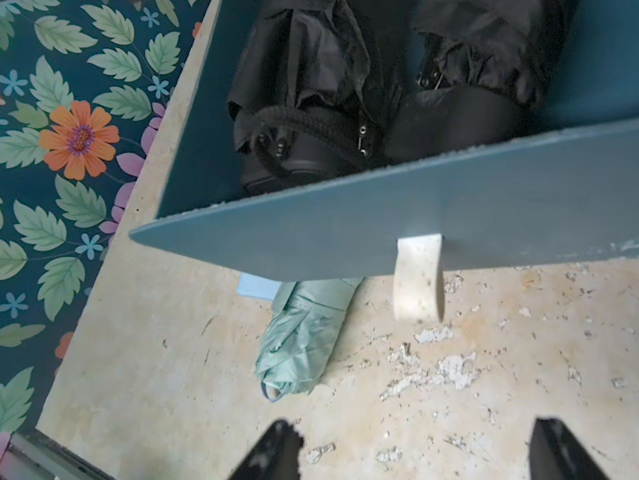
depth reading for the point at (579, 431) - 228 mm
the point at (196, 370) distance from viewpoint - 460 mm
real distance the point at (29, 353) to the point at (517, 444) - 642 mm
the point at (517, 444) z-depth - 247 mm
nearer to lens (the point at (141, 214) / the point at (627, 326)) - the point at (627, 326)
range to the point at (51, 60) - 653 mm
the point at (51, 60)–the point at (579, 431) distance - 740 mm
